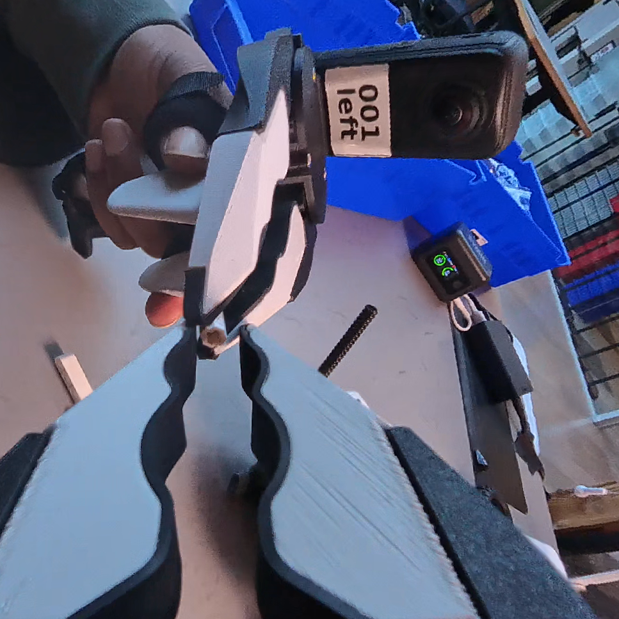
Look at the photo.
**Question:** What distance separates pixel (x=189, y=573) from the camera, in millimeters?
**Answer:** 236mm or so.

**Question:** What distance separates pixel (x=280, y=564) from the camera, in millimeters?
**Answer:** 67mm or so.

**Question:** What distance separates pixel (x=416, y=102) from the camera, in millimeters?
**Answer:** 243mm or so.

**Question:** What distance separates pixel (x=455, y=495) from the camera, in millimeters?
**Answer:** 84mm or so.

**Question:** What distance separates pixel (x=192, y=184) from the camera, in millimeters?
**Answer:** 178mm or so.

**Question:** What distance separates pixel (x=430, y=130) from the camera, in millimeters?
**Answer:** 247mm or so.

